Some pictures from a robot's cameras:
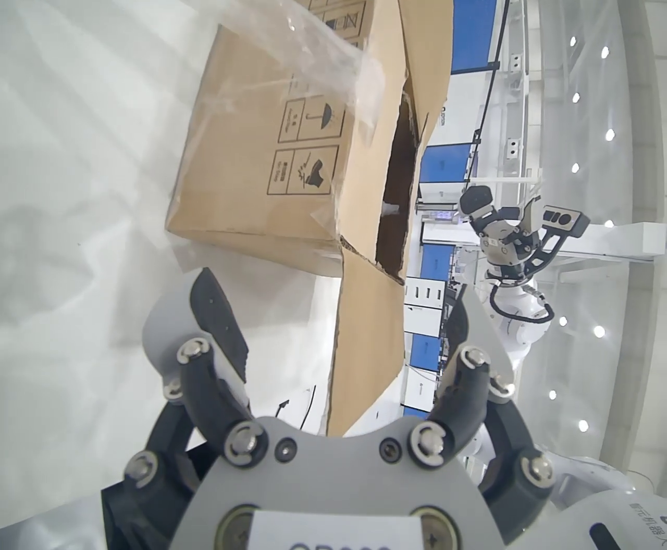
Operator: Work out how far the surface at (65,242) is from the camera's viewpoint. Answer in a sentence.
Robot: The depth is 15 cm.
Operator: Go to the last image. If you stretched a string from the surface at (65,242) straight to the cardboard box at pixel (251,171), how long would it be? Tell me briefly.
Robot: Close to 13 cm.
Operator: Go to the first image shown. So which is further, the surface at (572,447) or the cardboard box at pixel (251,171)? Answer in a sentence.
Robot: It would be the surface at (572,447).
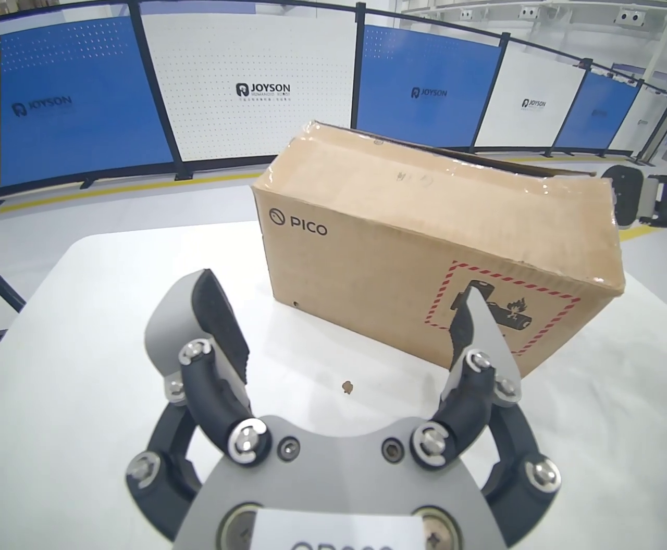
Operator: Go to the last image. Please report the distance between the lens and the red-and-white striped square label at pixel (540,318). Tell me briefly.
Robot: 20 cm or so.
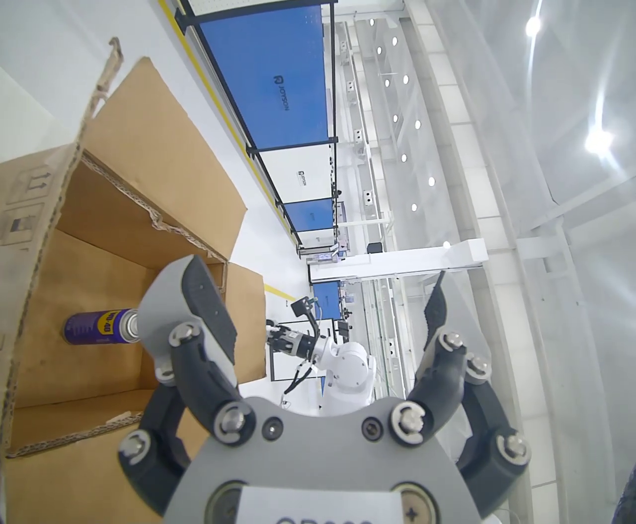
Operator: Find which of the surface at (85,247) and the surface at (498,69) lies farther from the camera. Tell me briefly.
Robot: The surface at (498,69), I'd say.
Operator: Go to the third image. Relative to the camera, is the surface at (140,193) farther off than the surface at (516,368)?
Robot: No.
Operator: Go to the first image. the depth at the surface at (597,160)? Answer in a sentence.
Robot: It's about 494 cm away.
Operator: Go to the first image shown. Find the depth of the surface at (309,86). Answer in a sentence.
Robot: I'd estimate 16 cm.
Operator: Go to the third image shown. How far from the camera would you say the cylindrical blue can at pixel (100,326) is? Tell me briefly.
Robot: About 28 cm.
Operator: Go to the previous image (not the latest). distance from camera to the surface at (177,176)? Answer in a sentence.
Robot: The camera is 198 cm from the surface at (177,176).
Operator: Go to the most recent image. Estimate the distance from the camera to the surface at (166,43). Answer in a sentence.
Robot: I'd say 148 cm.
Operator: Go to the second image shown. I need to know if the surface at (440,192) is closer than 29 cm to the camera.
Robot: Yes.
